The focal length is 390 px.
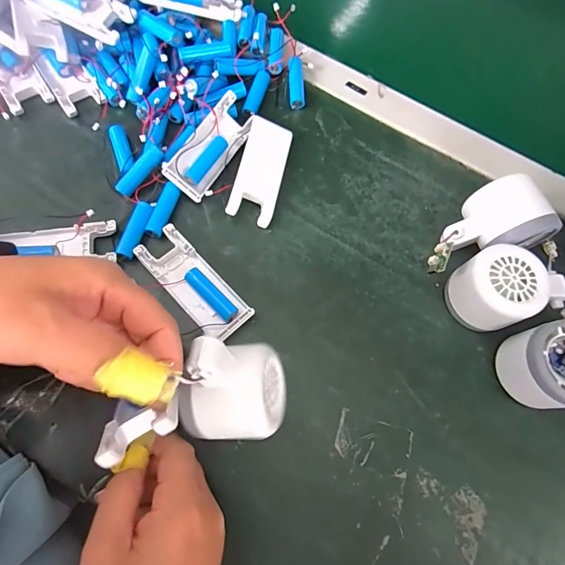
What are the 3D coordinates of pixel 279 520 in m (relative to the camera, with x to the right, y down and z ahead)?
(-0.002, 0.162, 0.265)

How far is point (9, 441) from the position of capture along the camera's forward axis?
0.274 meters

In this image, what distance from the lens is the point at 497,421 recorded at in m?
0.300

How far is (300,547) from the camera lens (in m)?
0.260

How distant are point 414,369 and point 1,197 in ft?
1.253

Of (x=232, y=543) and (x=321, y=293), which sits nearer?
(x=232, y=543)

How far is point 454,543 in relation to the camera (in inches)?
10.60

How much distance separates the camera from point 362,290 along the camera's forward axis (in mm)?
331

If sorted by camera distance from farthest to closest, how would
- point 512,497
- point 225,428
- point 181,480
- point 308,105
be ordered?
point 308,105 > point 512,497 > point 225,428 > point 181,480

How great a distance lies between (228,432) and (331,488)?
0.089m

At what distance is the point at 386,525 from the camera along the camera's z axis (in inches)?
10.63

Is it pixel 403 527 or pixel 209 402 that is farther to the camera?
pixel 403 527

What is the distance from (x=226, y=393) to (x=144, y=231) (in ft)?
0.533

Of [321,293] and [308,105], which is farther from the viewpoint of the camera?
[308,105]

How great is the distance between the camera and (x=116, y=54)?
381 millimetres

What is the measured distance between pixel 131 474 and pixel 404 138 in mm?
368

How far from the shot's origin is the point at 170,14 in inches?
14.99

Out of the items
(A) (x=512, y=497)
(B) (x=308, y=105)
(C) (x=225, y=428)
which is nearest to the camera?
(C) (x=225, y=428)

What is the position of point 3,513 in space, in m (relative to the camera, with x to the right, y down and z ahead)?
(-0.154, 0.128, 0.215)

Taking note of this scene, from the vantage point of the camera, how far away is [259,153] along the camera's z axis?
1.149ft

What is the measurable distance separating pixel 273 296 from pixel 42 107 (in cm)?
29.4

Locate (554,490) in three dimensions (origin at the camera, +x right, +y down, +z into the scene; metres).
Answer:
(0.198, 0.152, 0.283)

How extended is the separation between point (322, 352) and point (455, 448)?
12.1 cm
